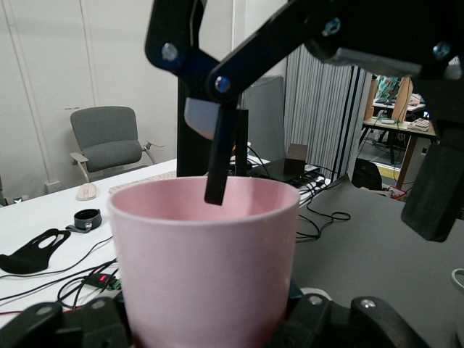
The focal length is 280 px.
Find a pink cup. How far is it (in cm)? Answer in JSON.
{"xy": [205, 267], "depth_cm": 7.5}
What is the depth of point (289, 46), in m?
0.102
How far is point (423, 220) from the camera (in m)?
0.142
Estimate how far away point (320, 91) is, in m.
2.307
